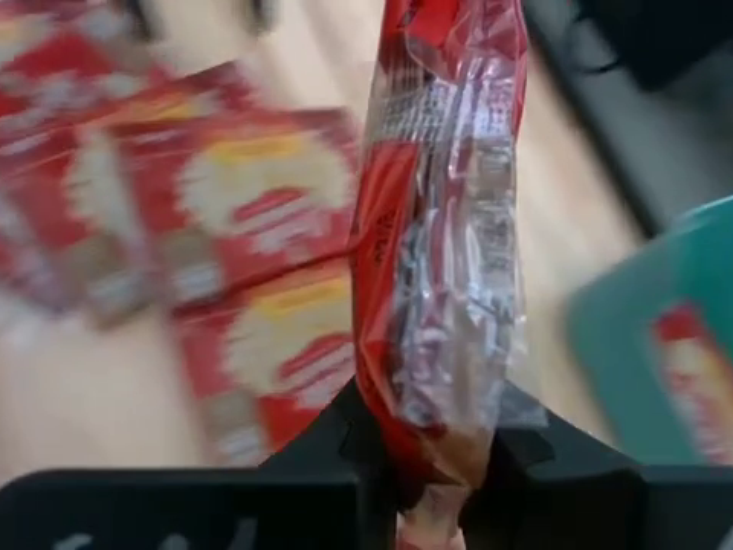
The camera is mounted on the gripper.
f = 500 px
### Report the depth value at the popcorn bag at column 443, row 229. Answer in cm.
About 7.1 centimeters

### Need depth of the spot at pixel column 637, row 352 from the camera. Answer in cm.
About 33.1 centimeters

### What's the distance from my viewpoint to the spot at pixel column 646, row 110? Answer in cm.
About 231.6 centimeters

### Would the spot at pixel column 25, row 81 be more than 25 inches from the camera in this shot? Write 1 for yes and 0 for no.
0

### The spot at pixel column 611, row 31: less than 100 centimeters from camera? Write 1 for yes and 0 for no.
0

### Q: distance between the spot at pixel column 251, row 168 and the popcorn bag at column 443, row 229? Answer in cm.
About 25.4 centimeters

